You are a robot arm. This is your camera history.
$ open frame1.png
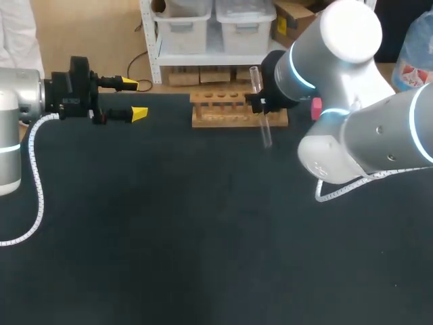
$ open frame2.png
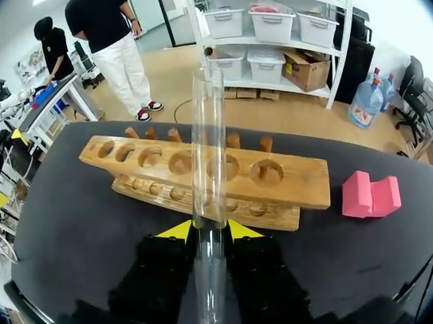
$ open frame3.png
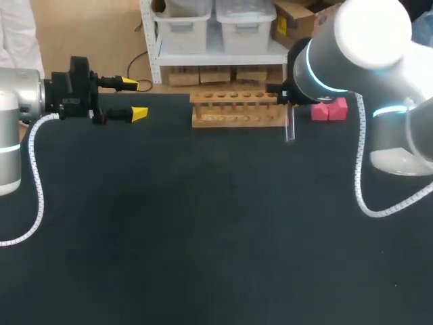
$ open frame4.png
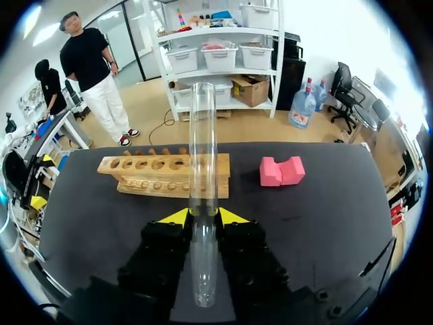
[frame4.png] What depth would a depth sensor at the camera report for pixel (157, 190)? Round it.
Approx. 0.26 m.

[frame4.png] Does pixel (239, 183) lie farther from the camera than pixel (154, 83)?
No.

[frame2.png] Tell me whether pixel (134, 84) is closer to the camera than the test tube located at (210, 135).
No.

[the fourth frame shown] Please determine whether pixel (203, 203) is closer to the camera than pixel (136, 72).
Yes.

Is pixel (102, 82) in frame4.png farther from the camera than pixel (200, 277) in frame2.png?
Yes.

